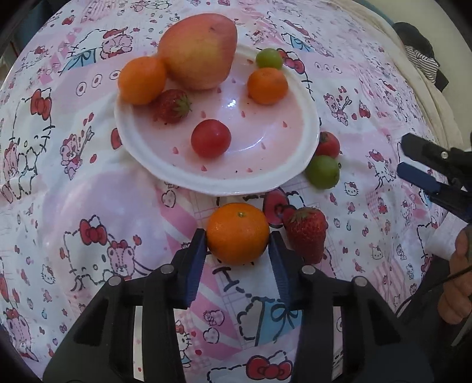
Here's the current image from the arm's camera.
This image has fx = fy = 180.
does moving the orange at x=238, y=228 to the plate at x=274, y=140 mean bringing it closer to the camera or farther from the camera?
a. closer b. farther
b.
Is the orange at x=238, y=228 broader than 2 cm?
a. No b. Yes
b.
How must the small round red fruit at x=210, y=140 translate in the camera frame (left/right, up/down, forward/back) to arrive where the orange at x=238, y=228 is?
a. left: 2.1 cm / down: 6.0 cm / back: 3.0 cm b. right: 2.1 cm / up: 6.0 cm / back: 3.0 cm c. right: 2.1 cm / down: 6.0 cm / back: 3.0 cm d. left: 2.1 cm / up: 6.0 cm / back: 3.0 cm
c.
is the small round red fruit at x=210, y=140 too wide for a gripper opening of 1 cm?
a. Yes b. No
a.
